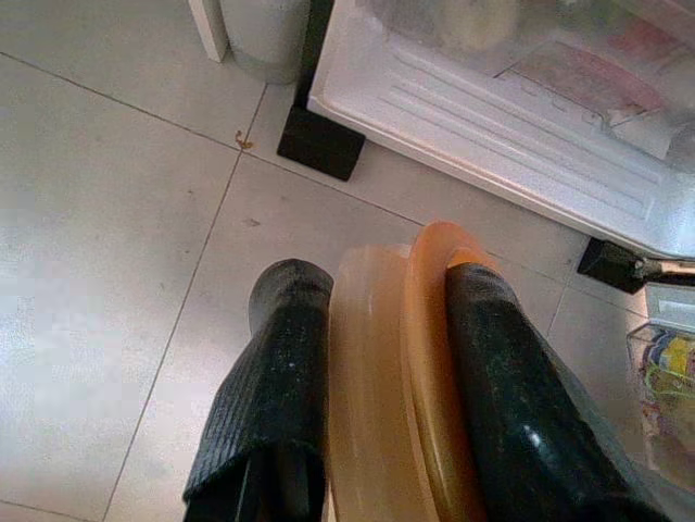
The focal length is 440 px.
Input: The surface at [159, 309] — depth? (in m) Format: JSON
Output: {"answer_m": 0.631}
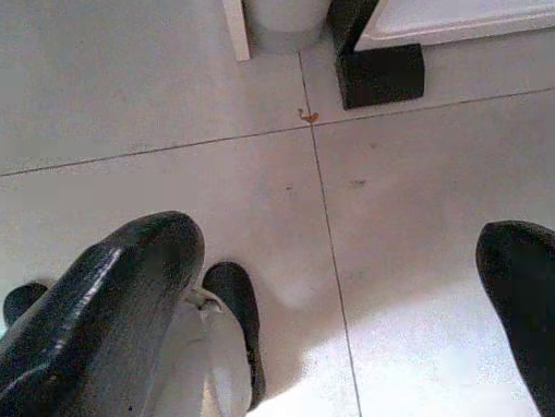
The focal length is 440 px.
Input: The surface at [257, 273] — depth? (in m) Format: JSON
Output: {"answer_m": 0.614}
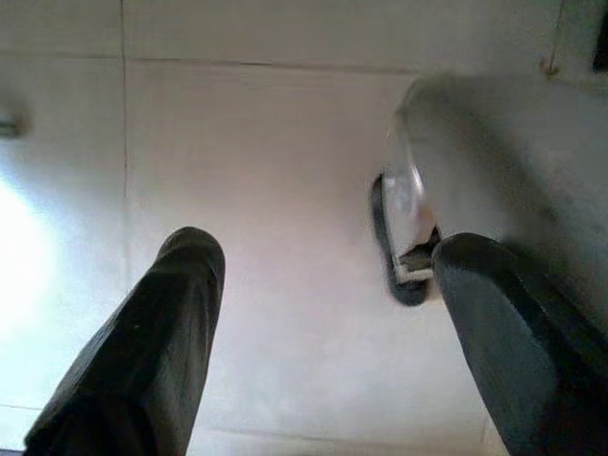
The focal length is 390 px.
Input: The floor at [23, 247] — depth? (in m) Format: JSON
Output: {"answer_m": 0.559}
